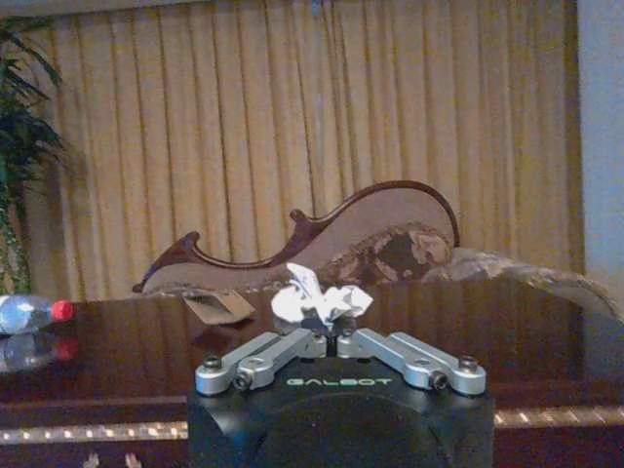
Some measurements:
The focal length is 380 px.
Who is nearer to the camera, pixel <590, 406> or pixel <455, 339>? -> pixel <590, 406>
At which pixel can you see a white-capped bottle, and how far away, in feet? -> Not visible.
